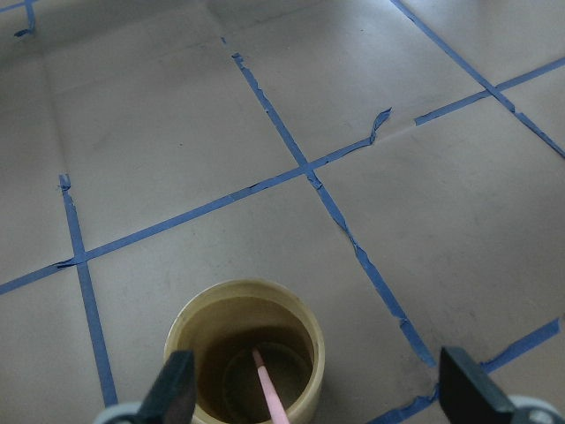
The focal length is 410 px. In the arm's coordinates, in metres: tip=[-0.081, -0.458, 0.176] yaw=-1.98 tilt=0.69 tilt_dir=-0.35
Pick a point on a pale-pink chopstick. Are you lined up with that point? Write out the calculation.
Pale-pink chopstick: pixel (263, 375)
Going straight down, the gripper lands at: (315, 389)
Offset right in the image: about -0.030 m
Offset up in the image: about 0.015 m
Image right, in the arm's axes = (cos(yaw), sin(yaw)) = (cos(-1.98), sin(-1.98)) = (-0.398, -0.917)
Image up, in the arm's axes = (-sin(yaw), cos(yaw)) = (0.917, -0.398)
Move = offset right * image right + offset up * image up = -0.030 * (-0.398, -0.917) + 0.015 * (0.917, -0.398) = (0.026, 0.022) m
Goal = tip + move = (-0.081, -0.458) + (0.026, 0.022) = (-0.055, -0.436) m
Length of the move = sqrt(0.026^2 + 0.022^2) = 0.034 m
Lined up (within 0.02 m)? 0.034 >= 0.02, so no
